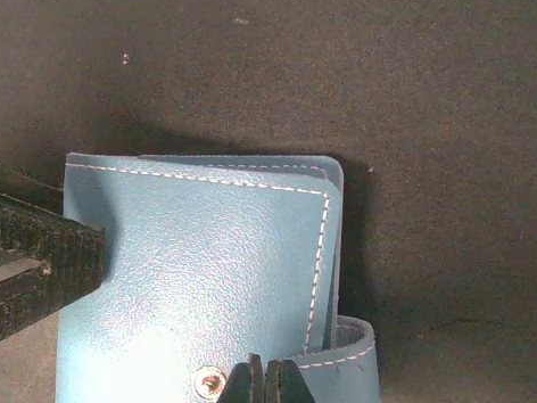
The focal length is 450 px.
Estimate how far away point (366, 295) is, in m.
0.118
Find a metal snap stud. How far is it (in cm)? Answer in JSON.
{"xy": [209, 384], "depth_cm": 11.0}
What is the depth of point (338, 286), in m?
0.120
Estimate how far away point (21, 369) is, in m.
0.152
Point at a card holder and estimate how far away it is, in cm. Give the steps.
Position in the image: (199, 287)
Edges: (59, 327), (372, 332)
Apparent span = √((372 - 59)² + (332 - 327)²) = 313 px
Physical span ≈ 8.3 cm
Distance = focal length · physical span / apparent span = 450 · 8.3 / 313 = 11.9 cm
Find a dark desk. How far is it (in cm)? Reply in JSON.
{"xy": [438, 95], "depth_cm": 11.0}
